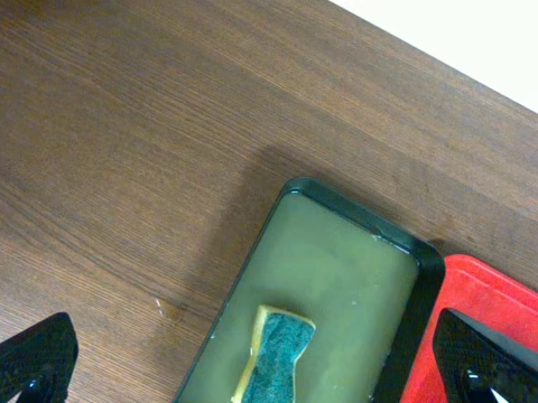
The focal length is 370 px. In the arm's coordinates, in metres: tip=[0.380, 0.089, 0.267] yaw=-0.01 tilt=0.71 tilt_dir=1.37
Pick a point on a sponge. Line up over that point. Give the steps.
Sponge: pixel (285, 329)
Going straight down, the gripper lands at: (210, 300)
Gap right in the image ≈ 0.069 m
Gap up in the image ≈ -0.025 m
Image right, in the arm's axes = (cos(yaw), sin(yaw)) = (cos(-0.01), sin(-0.01)) = (1.000, -0.010)
Image up, in the arm's axes = (-sin(yaw), cos(yaw)) = (0.010, 1.000)
Move = gap right × image right + gap up × image up = 0.069 × (1.000, -0.010) + (-0.025) × (0.010, 1.000) = (0.069, -0.026) m
New position = tip + move = (0.380, 0.089) + (0.069, -0.026) = (0.449, 0.063) m
Distance to move = √(0.069² + (-0.026)²) = 0.074 m
Lined up already (within 0.02 m)? 0.074 ≥ 0.02, so no
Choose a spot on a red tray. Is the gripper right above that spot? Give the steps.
Red tray: pixel (479, 291)
Going straight down, the gripper lands at: (210, 300)
Gap right in the image ≈ 0.302 m
Gap up in the image ≈ 0.011 m
Image right, in the arm's axes = (cos(yaw), sin(yaw)) = (cos(-0.01), sin(-0.01)) = (1.000, -0.010)
Image up, in the arm's axes = (-sin(yaw), cos(yaw)) = (0.010, 1.000)
Move = gap right × image right + gap up × image up = 0.302 × (1.000, -0.010) + 0.011 × (0.010, 1.000) = (0.302, 0.008) m
New position = tip + move = (0.380, 0.089) + (0.302, 0.008) = (0.682, 0.097) m
Distance to move = √(0.302² + 0.008²) = 0.302 m
Lined up (within 0.02 m)? 0.302 ≥ 0.02, so no
